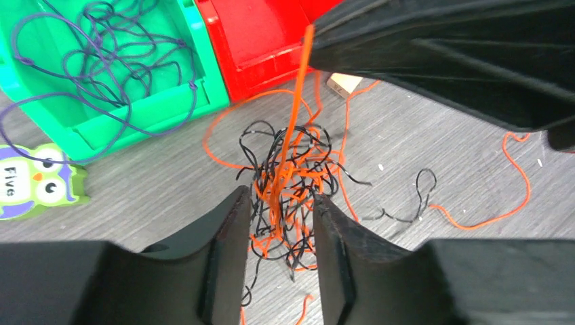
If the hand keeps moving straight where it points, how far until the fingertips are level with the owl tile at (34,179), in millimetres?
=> 46 millimetres
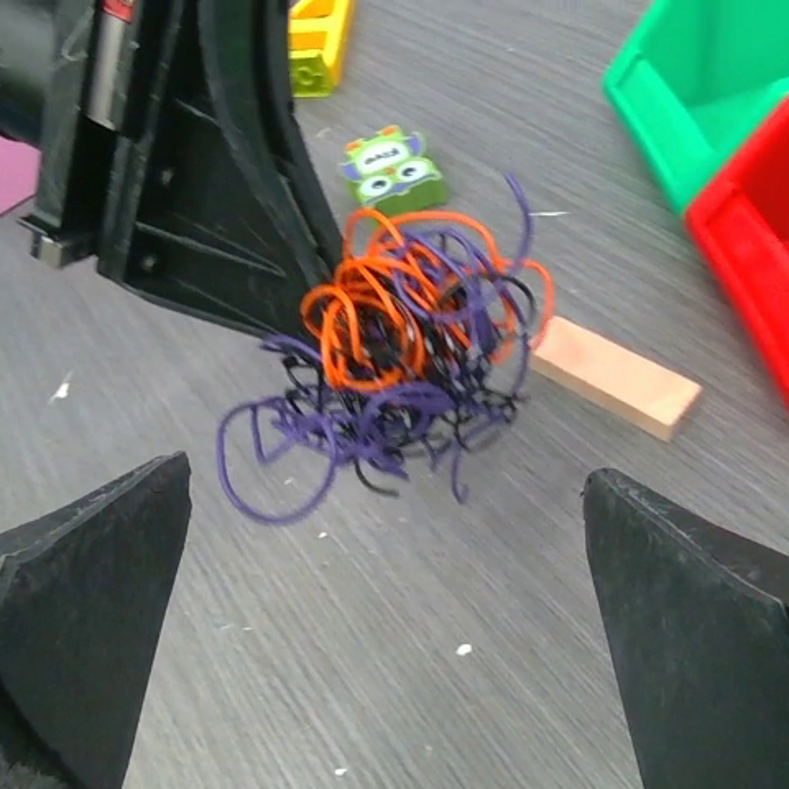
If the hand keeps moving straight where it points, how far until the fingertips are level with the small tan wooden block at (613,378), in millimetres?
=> 118 millimetres
